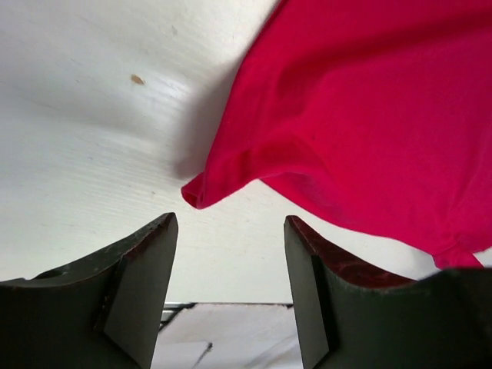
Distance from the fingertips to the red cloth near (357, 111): 5.1 inches.
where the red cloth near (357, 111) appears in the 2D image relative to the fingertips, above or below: Above.
